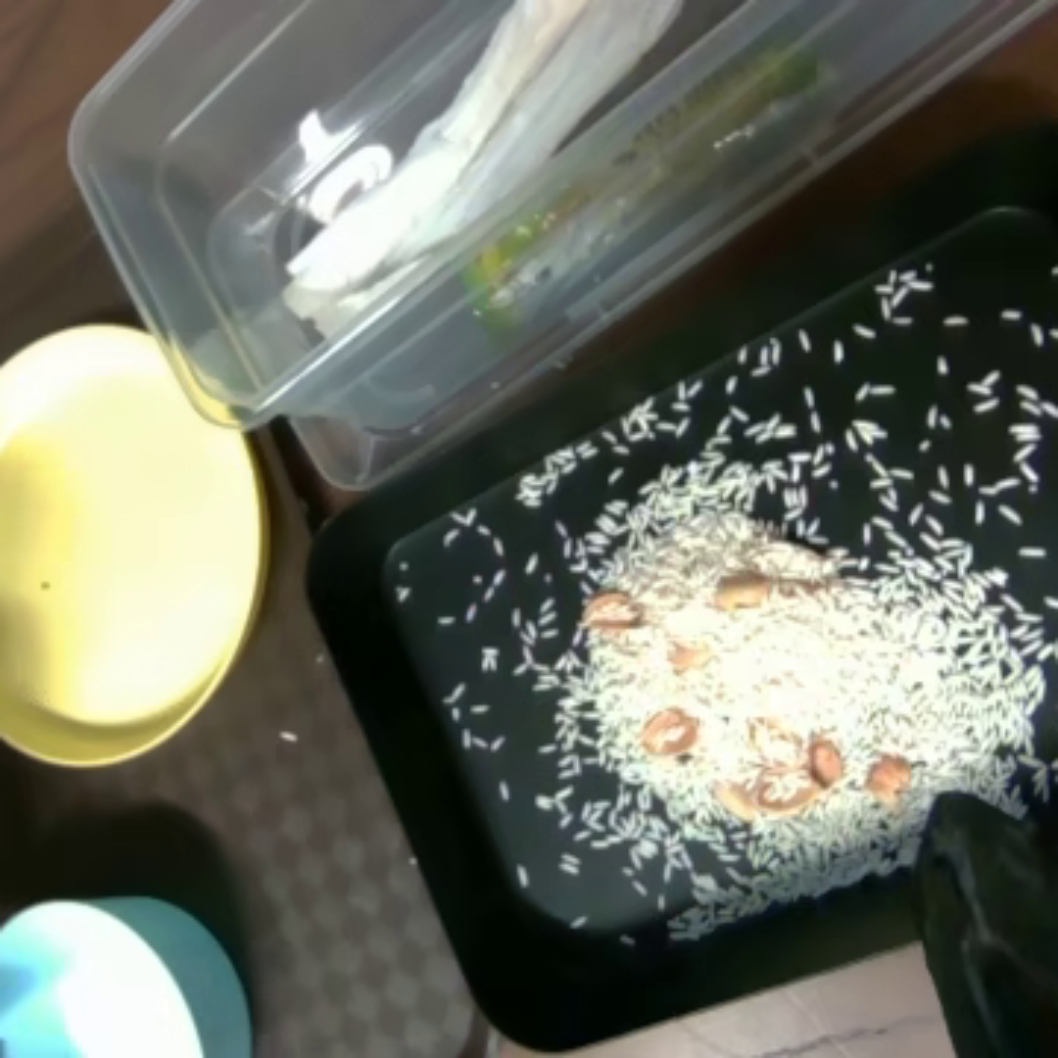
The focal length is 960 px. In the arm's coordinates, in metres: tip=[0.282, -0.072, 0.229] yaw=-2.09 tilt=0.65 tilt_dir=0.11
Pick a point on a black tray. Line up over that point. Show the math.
Black tray: at (1044, 189)
Going straight down, the gripper lands at: (731, 690)
Error right in the picture ~ 0.092 m
Error up in the picture ~ 0.147 m
Picture right, in the arm's axes = (cos(yaw), sin(yaw)) = (cos(-2.09), sin(-2.09)) = (-0.496, -0.868)
Picture up, in the arm's axes = (-sin(yaw), cos(yaw)) = (0.868, -0.496)
Move = error right * picture right + error up * picture up = 0.092 * (-0.496, -0.868) + 0.147 * (0.868, -0.496) = (0.082, -0.153) m
Goal = tip + move = (0.282, -0.072) + (0.082, -0.153) = (0.364, -0.225) m
Length of the move = sqrt(0.082**2 + (-0.153)**2) = 0.174 m
Lined up to begin with (within 0.02 m)? 0.174 >= 0.02, so no
